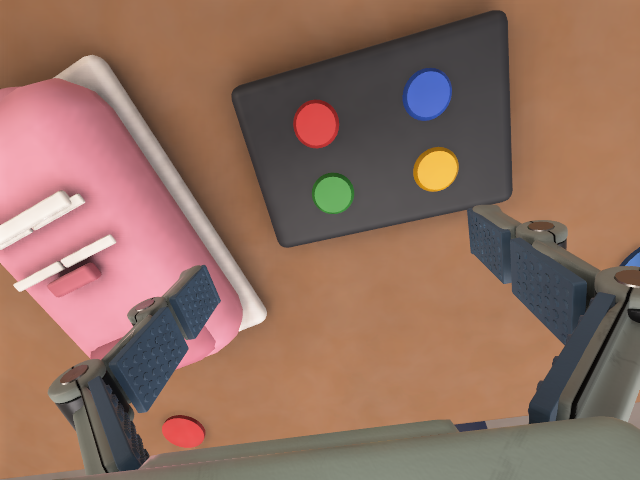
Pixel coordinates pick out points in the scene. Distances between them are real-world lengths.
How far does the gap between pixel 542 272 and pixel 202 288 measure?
14.9 cm

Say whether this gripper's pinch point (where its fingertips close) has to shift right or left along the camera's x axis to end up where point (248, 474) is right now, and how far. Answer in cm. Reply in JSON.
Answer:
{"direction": "left", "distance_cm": 1.7}

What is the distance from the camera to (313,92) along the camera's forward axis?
25.4cm

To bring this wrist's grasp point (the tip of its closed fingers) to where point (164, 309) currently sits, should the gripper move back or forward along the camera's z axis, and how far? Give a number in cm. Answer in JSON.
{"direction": "back", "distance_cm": 3.3}

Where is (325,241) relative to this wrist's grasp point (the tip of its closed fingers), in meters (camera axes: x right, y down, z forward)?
(-0.002, -0.008, 0.159)

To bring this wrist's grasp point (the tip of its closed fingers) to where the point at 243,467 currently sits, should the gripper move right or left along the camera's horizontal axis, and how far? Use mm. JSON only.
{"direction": "left", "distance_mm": 18}

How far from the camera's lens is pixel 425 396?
0.403 metres

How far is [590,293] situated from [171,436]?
528 mm

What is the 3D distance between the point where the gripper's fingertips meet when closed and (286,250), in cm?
17.1

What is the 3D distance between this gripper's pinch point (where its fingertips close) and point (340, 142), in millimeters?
134

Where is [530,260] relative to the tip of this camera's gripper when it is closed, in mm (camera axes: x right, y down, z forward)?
(63, -3, -63)

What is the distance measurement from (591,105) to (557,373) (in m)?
0.306

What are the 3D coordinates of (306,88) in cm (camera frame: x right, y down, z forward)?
(-1.1, -12.0, 25.3)

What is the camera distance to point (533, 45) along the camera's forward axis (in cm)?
25.4

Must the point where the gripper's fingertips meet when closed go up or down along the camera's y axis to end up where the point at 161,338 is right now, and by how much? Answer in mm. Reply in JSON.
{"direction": "down", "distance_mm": 31}

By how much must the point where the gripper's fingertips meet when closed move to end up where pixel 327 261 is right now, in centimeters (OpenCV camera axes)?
(0.1, 1.3, 16.8)

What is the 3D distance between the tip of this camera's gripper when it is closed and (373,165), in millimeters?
132

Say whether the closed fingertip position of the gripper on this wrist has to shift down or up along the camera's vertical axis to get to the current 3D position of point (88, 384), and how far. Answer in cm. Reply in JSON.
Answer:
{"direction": "down", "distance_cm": 3.6}

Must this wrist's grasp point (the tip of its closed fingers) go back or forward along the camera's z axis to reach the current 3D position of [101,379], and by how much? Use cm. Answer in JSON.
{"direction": "back", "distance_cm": 6.8}

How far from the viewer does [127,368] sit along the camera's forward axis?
11.2 cm
